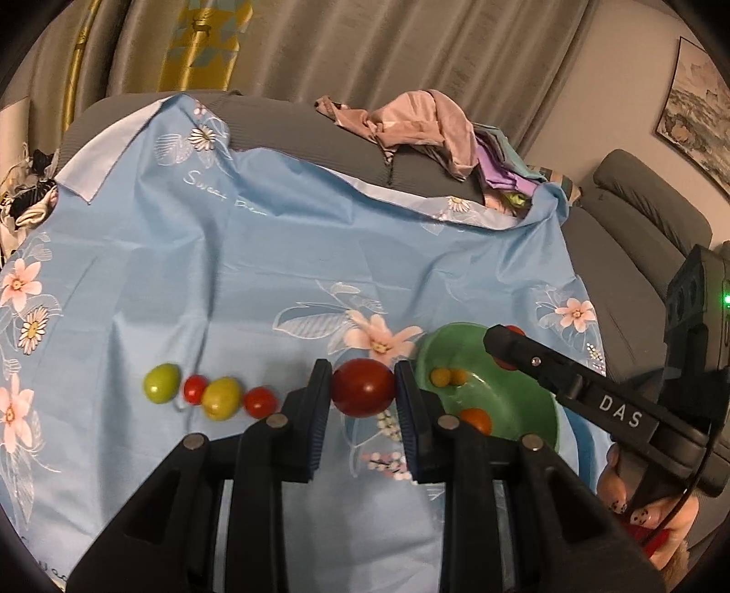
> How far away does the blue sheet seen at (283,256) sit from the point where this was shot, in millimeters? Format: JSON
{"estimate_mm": 417}
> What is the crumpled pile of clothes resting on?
The pile of clothes is resting on the back of the grey sofa.
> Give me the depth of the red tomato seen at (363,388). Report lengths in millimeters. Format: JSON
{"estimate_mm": 107}
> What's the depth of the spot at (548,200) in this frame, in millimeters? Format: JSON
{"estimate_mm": 594}
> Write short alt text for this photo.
Gripper holding a tomato above a flowered cloth
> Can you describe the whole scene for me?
A black gripper holds a round red tomato in front of a blue flowered cloth draped over a grey sofa. More small round red and green produce lies in a row on the cloth, and a green bowl holds a few orange and yellowish pieces. On the right, a hand holds another black gripper arm, with curtains and a framed picture in the background.
